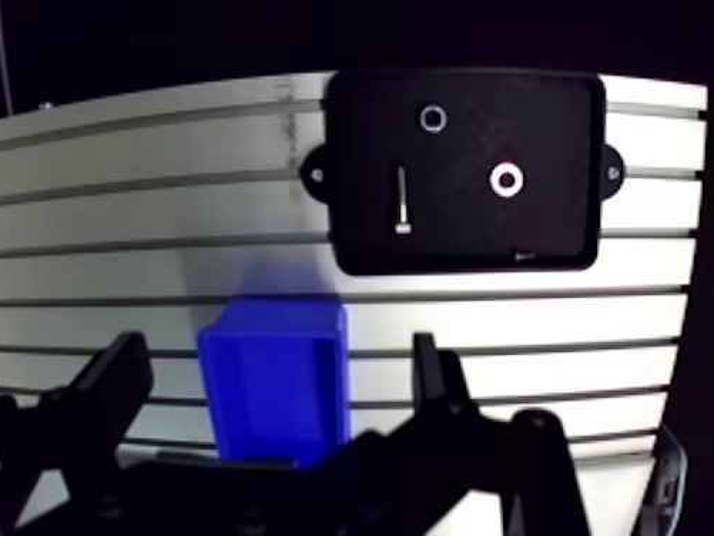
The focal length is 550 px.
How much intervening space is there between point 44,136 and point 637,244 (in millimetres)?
502

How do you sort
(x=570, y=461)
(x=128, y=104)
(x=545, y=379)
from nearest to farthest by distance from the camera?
(x=570, y=461) → (x=128, y=104) → (x=545, y=379)

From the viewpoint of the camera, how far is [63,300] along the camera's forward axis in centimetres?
45.2

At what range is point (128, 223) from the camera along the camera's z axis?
421 millimetres

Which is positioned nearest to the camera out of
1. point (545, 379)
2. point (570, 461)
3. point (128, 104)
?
point (570, 461)

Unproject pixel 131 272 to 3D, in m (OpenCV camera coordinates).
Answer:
(-0.190, 0.003, 0.435)

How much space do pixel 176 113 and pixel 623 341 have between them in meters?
0.416

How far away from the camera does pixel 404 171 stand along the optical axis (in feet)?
1.260

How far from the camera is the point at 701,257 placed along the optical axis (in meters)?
1.332

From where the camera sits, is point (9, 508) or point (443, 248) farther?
point (443, 248)

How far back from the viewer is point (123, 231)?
16.65 inches

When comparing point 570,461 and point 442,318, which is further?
point 442,318

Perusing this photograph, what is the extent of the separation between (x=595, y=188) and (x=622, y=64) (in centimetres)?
105.4

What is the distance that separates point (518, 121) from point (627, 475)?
357mm

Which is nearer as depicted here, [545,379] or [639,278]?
[639,278]

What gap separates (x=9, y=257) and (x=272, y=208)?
269 mm

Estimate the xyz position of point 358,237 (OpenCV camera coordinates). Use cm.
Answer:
(0.1, -2.3, 40.8)

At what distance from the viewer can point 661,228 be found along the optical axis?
399mm

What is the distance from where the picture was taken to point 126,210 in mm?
417

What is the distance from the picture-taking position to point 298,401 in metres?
0.462

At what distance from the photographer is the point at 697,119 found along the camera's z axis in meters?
0.366

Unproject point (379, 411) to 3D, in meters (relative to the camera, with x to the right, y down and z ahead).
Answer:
(0.019, 0.124, 0.463)

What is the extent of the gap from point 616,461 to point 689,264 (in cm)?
20.5
